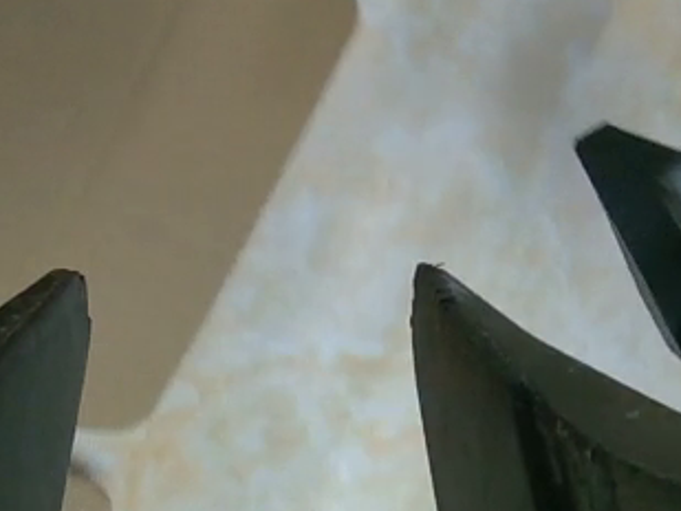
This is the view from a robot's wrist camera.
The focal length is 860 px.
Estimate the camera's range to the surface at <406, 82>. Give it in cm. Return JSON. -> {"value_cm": 30.0}
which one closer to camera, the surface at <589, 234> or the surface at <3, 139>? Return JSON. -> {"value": "surface at <3, 139>"}
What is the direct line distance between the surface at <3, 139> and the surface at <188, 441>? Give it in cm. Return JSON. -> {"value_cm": 12.9}
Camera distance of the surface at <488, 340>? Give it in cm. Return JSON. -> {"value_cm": 11.0}
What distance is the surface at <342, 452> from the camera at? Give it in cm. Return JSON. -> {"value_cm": 35.1}
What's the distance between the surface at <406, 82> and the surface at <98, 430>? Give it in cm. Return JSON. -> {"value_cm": 15.6}
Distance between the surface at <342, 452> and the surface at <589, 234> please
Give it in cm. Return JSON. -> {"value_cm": 14.9}
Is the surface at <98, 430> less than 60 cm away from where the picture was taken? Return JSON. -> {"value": true}
